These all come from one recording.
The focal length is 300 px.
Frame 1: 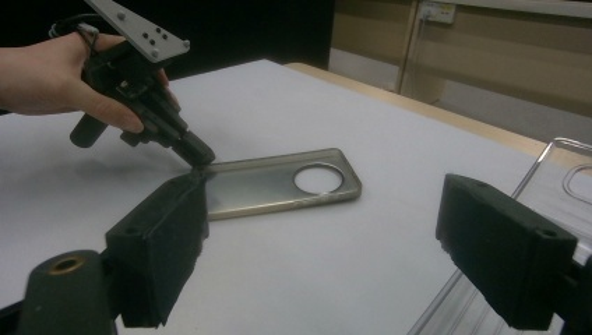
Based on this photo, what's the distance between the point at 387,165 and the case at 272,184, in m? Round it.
about 0.13m
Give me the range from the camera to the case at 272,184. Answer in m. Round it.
about 0.31m
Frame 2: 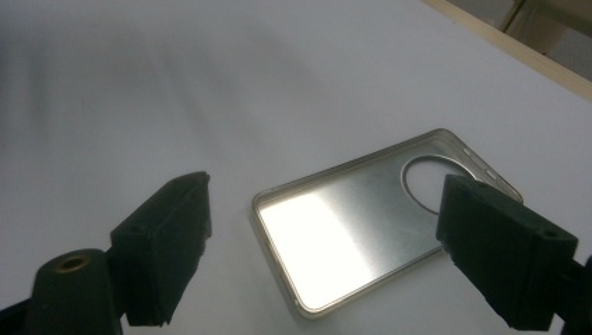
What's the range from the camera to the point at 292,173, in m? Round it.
about 0.21m
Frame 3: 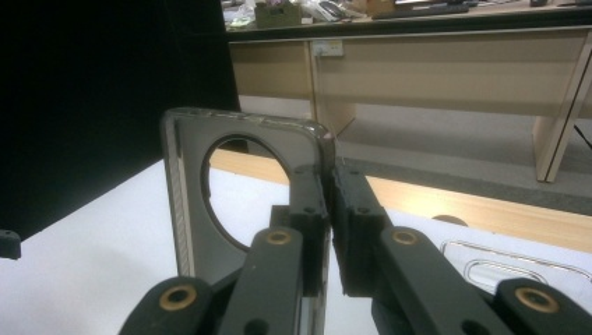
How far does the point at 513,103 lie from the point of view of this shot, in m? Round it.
about 1.37m
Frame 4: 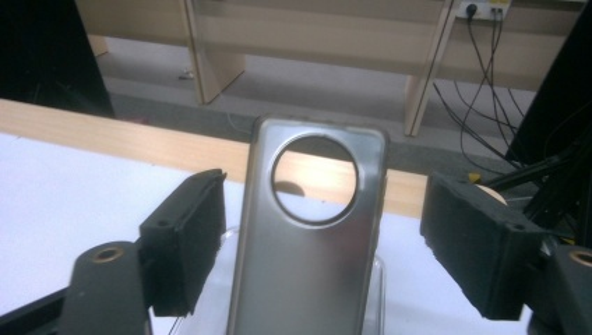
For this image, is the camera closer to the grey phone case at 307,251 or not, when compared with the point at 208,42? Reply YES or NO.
YES
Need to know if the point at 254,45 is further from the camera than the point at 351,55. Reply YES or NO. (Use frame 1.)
NO
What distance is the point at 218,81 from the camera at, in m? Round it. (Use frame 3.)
about 1.44m
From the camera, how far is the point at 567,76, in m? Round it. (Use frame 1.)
about 1.26m
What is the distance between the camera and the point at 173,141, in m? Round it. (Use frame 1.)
about 0.31m
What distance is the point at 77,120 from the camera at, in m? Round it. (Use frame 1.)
about 0.42m
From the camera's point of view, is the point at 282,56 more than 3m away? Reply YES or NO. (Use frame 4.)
NO
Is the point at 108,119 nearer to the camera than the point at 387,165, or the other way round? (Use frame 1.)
the point at 108,119
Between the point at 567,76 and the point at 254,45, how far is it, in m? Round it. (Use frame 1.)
about 1.31m
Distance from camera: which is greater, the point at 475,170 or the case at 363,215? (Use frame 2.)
the point at 475,170
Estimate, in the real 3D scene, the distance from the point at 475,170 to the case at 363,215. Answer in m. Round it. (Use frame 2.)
about 0.10m
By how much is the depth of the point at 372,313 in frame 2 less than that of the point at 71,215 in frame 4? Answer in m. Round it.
0.13m
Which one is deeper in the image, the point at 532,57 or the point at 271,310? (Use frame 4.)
the point at 532,57
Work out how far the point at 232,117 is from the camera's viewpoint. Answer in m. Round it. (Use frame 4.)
about 1.71m
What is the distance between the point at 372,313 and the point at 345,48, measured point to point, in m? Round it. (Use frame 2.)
about 0.27m
